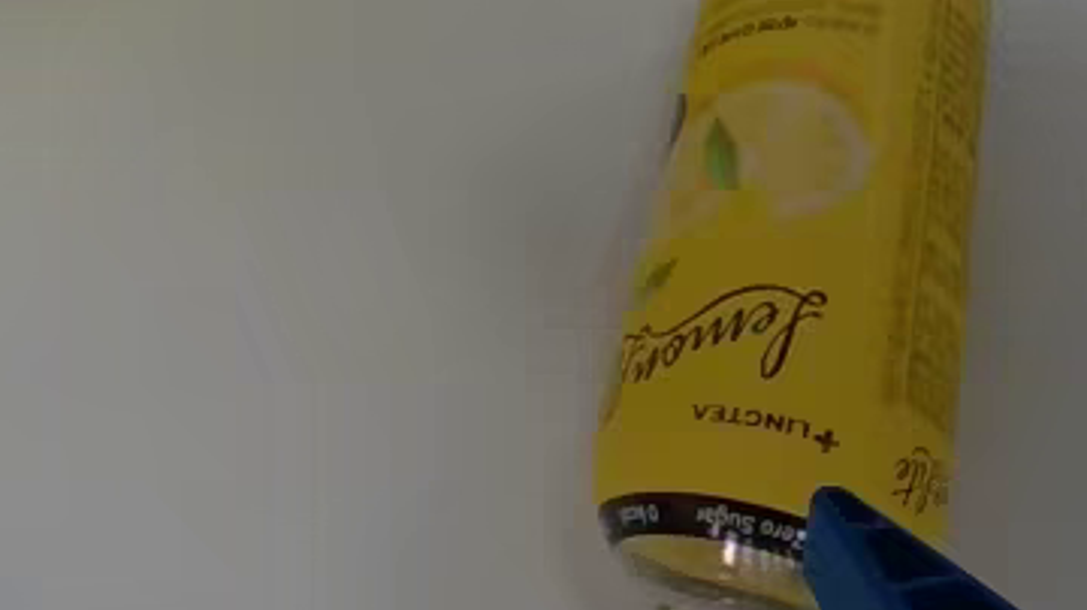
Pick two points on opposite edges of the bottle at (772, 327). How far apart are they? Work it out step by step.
Real size ≈ 6.0 cm
Edges: (627, 314), (961, 346)
Size in pixels = √((961 - 627)² + (346 - 314)²) = 336 px
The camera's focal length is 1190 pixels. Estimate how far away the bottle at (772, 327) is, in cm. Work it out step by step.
Depth = focal length × real size / size in pixels = 1190 × 6.0 / 336 = 21.2 cm
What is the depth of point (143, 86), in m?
0.387
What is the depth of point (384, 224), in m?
0.323
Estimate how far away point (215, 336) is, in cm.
31.9
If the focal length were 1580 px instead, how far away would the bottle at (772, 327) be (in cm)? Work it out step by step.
Depth = focal length × real size / size in pixels = 1580 × 6.0 / 336 = 28.2 cm
